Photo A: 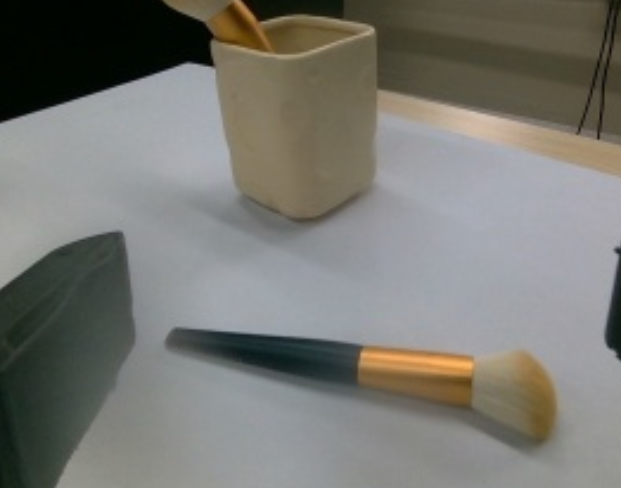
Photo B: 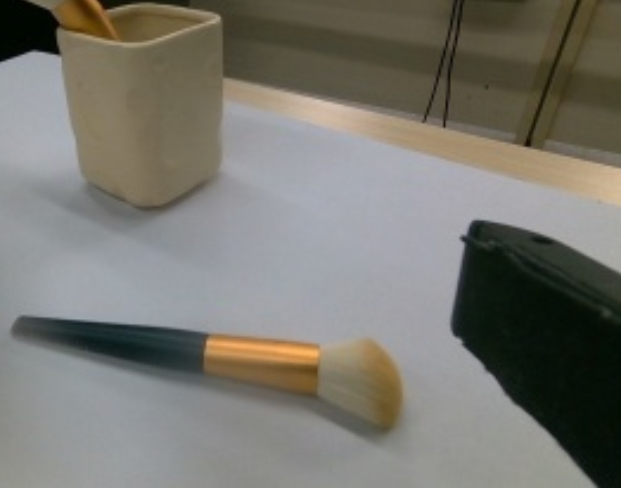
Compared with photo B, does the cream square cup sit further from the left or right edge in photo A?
left
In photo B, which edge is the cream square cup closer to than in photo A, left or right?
left
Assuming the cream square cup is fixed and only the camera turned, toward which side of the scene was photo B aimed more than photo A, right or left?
right
